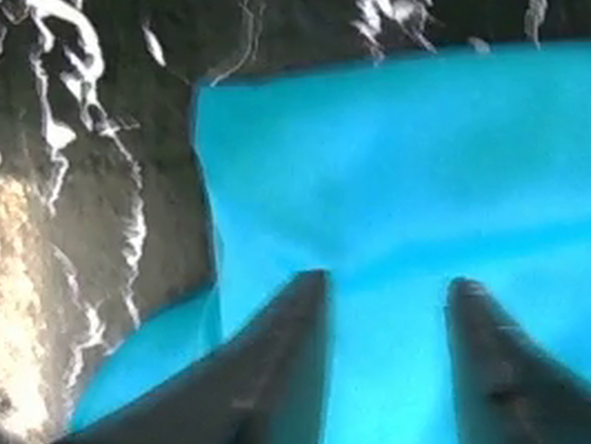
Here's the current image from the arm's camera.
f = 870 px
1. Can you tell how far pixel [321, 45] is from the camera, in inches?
About 10.7 in from the camera.
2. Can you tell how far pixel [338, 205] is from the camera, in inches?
About 9.5 in from the camera.
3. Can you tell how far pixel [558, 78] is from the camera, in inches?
About 9.9 in from the camera.
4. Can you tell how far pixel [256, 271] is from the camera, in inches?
About 9.6 in from the camera.
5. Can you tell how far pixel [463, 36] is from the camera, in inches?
About 10.8 in from the camera.
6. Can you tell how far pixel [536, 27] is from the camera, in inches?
About 10.8 in from the camera.
